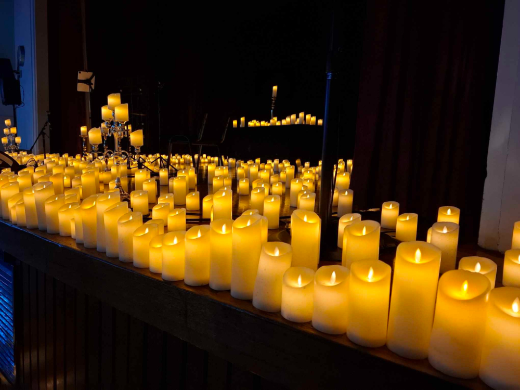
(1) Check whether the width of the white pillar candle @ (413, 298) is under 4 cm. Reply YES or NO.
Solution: NO.
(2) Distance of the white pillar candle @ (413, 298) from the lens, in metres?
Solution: Roughly 0.72 m from the viewpoint.
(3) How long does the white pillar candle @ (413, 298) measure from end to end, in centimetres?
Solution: Looks like 18 cm.
